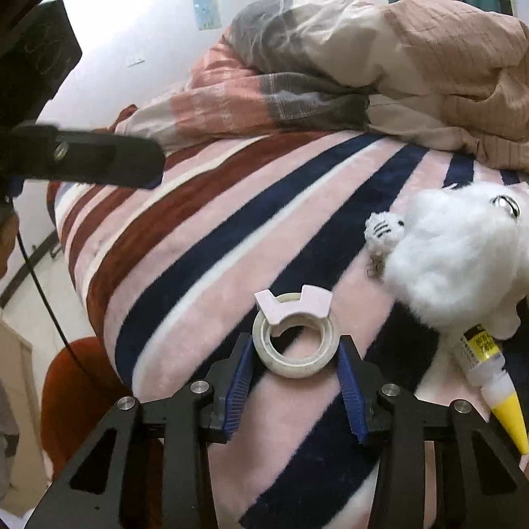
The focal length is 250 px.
If the camera's view of one object were obstructed by the other after lining them up, which would be getting obstructed, the tape roll or the white plush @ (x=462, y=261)?
the tape roll
Should I tell a person facing the camera to turn to their right from the tape roll to find the white plush?
no
Suppose the white plush and a cup placed at the exact middle of the image trade positions. Which way does the white plush travel, left or right?
left
To make the tape roll as far from the camera as the white plush, which way would the tape roll need to move, toward the camera or away from the camera?
toward the camera
Does nudging the tape roll on its left side, as the camera sees it, move it farther or closer, relative to the yellow-tipped glue bottle @ (x=478, y=355)?
closer
